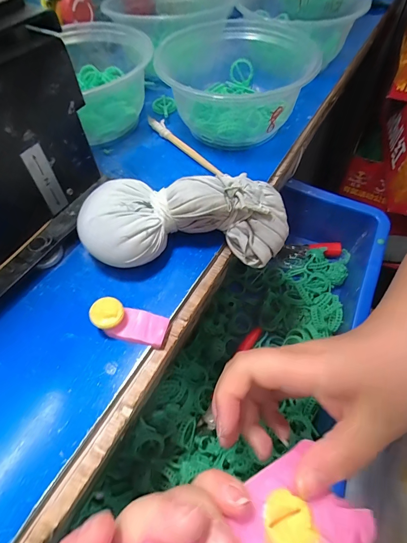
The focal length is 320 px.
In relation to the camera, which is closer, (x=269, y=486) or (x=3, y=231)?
(x=269, y=486)

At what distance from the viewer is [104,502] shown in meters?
0.243

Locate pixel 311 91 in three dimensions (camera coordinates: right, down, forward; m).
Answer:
(0.111, -0.184, 0.323)

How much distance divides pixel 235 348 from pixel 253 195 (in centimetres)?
18.3

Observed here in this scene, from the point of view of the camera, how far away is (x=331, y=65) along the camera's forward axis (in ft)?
1.192

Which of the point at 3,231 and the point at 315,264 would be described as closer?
the point at 3,231

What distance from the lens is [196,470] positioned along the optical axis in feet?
0.804

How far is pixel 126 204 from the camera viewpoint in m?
0.202

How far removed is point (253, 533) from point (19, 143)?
22.9cm

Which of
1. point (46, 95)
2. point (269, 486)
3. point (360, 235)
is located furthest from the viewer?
point (360, 235)

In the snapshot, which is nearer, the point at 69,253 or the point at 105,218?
the point at 105,218

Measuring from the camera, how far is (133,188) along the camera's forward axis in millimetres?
212

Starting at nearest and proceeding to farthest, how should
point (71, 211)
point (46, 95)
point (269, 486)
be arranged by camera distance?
point (269, 486) → point (46, 95) → point (71, 211)

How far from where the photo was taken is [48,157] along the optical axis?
0.205 metres

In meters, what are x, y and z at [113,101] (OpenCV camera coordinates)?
(-0.079, -0.150, 0.279)

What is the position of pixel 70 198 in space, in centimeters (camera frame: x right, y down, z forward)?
(-9.8, -5.4, 23.3)

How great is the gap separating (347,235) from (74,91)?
1.031 feet

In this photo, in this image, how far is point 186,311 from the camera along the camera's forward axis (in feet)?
0.682

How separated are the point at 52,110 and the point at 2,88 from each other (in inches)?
1.23

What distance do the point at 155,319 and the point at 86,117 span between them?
0.196 meters

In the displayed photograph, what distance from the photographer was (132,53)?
0.988 ft

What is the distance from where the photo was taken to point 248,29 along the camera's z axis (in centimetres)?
30.1

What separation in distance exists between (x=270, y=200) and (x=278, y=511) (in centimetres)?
17.4
